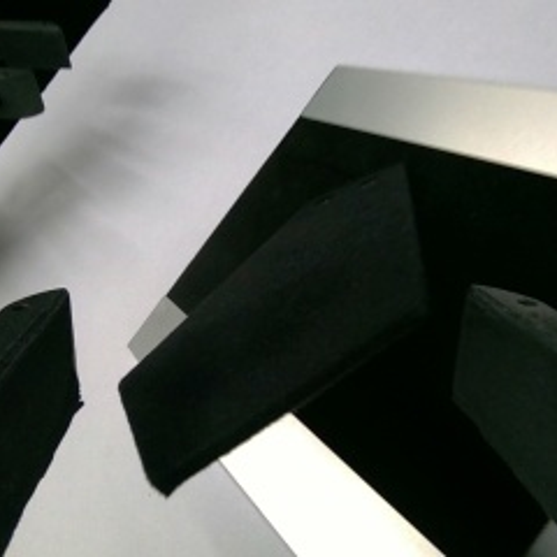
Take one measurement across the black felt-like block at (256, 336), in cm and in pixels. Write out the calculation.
Real span ≈ 7.0 cm
Opposite edges: (130, 422), (417, 229)
Span in the image = √((417 - 130)² + (422 - 229)²) = 346 px
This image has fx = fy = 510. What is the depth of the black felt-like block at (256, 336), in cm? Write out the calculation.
Depth = focal length × real span / span in the image = 510 × 7.0 / 346 = 10.3 cm
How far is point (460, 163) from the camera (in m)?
0.165
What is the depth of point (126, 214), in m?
0.286
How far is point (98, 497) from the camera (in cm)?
20.0
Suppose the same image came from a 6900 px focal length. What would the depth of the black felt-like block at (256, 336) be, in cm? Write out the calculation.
Depth = focal length × real span / span in the image = 6900 × 7.0 / 346 = 139.6 cm
